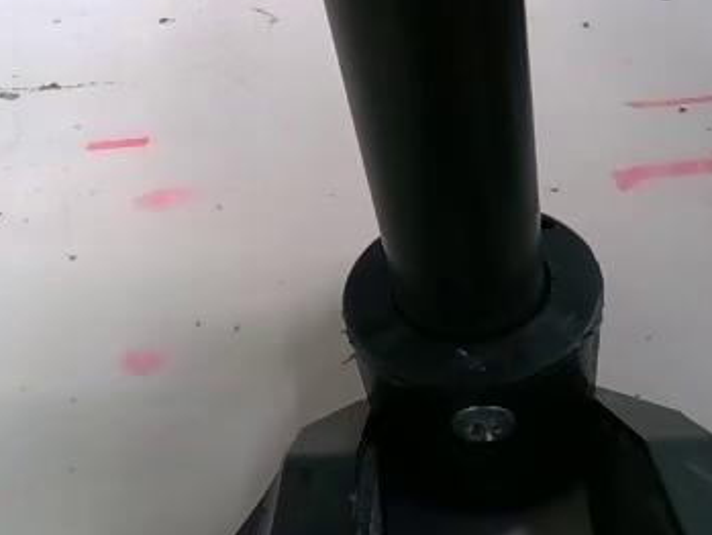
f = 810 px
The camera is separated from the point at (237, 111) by 6.3 inches.
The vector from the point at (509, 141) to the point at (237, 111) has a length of 3.9 inches.
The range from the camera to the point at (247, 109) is 6.3 inches.
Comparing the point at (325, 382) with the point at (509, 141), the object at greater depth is the point at (325, 382).
